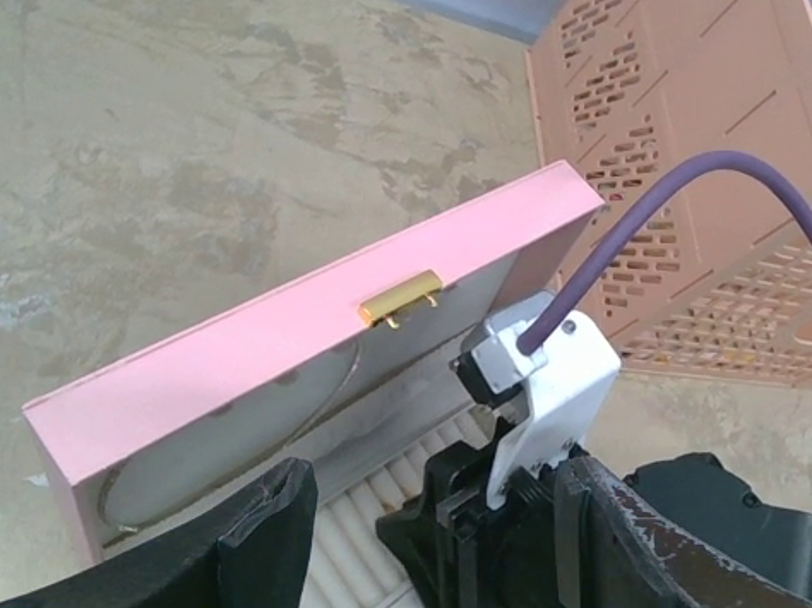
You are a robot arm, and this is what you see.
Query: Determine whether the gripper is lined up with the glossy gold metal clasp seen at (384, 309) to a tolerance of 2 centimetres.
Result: No
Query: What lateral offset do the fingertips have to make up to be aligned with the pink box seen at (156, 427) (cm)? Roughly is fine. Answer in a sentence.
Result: The left/right gap between the gripper fingers and the pink box seen at (156, 427) measures 8 centimetres to the left.
